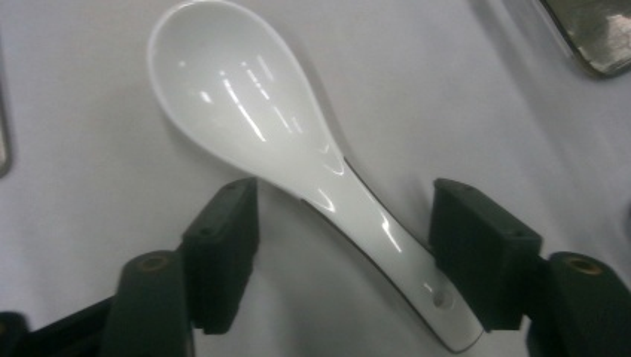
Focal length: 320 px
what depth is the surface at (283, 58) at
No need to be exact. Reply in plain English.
Around 10 centimetres.
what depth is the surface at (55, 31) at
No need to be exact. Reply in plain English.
Around 12 centimetres.
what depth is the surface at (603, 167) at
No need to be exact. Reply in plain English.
Around 11 centimetres.
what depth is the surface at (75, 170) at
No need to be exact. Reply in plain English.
Around 11 centimetres.
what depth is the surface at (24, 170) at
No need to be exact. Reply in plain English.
Around 11 centimetres.
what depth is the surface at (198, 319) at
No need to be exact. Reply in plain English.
Around 7 centimetres.
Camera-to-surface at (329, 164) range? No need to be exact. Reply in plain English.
10 centimetres from the camera.
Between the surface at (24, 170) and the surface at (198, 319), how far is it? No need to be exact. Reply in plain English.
Looks like 9 centimetres.
